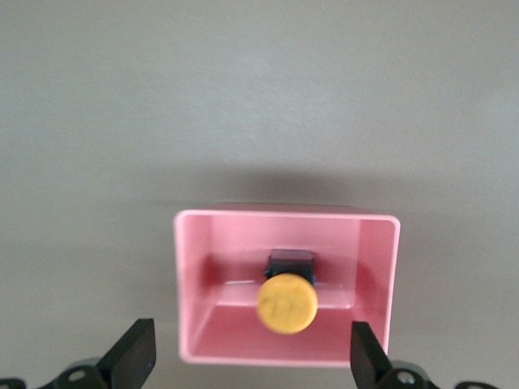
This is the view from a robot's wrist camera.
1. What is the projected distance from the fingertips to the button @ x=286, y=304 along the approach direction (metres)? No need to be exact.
0.05
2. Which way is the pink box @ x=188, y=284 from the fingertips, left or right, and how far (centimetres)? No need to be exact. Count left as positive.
+5
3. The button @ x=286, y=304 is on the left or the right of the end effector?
right
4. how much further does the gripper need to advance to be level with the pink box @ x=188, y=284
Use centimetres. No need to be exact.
7
